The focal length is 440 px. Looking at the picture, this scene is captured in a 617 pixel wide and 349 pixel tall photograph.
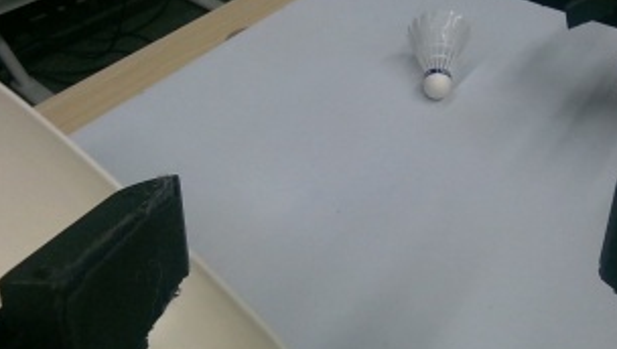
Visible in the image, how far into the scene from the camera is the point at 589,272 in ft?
0.933

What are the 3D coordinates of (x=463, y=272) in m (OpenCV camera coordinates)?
(0.107, 0.068, 0.295)

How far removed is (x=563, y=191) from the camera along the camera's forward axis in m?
0.330

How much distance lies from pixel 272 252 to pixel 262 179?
71 millimetres

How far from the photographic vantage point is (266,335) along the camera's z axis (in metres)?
0.133

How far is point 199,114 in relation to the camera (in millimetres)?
431

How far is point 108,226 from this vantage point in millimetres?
71

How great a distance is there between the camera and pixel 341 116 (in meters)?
0.411

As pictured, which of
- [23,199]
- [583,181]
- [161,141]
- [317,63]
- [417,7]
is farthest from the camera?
[417,7]

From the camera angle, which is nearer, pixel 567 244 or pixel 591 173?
pixel 567 244

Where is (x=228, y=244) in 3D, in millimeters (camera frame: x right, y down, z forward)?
(-57, 51, 330)

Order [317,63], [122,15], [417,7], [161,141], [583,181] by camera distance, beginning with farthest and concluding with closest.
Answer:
[122,15] > [417,7] > [317,63] > [161,141] > [583,181]

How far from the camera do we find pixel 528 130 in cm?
37.7

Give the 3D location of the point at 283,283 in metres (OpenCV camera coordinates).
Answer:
(-0.016, 0.074, 0.304)

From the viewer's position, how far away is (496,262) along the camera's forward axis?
0.974 feet

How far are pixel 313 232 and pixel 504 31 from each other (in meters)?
0.339

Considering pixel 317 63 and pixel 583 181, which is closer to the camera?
pixel 583 181

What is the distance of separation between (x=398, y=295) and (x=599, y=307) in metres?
0.131

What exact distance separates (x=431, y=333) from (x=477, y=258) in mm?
66

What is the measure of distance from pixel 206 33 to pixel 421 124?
0.311 m

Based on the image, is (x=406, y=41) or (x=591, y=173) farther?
(x=406, y=41)

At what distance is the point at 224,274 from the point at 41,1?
80.13 inches

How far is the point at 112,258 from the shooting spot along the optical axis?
68 millimetres
